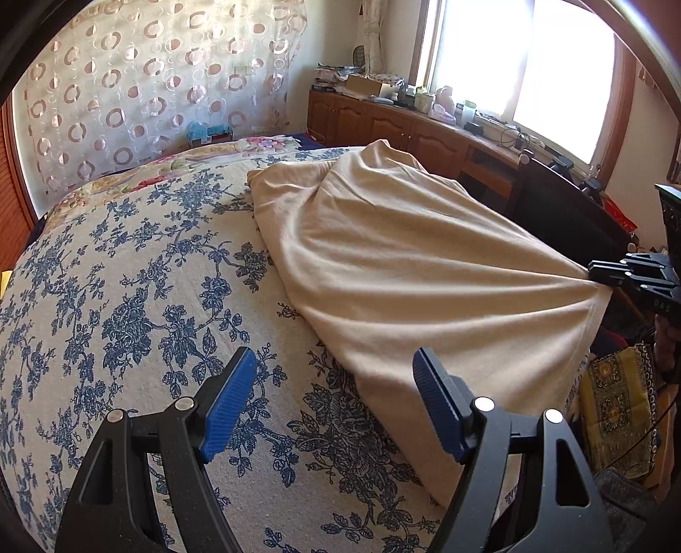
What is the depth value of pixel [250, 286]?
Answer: 7.4 in.
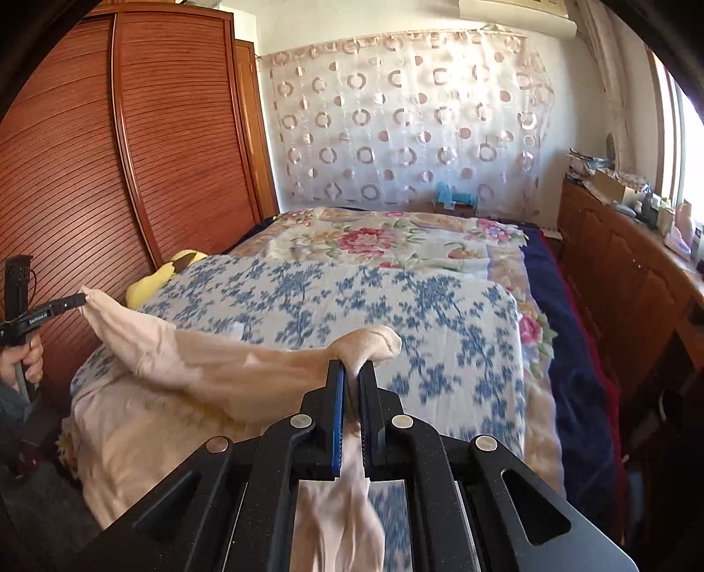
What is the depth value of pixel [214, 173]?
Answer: 42.4 in.
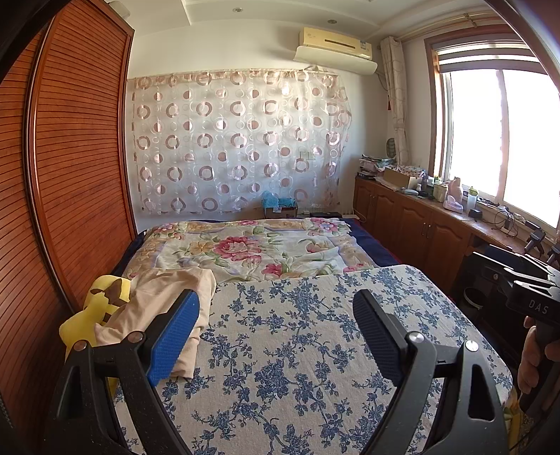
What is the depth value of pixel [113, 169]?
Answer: 34.7 in.
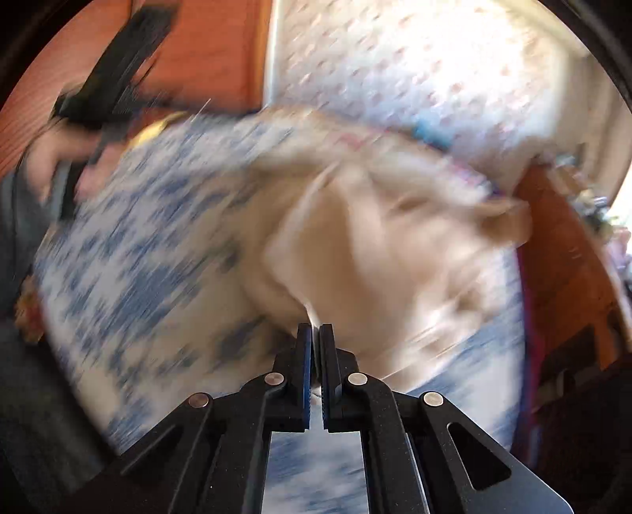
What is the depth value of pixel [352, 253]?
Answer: 5.9 in.
